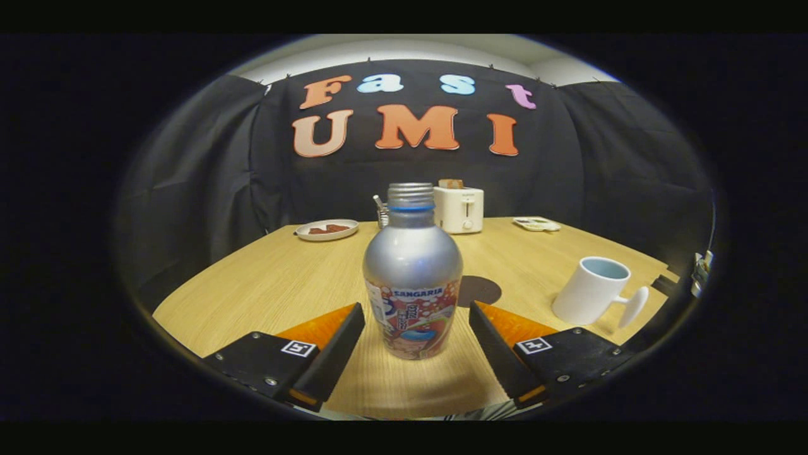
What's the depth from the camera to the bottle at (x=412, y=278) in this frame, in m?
0.113 metres or so.

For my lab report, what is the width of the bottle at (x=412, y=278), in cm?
Somewhere near 6.3 centimetres.

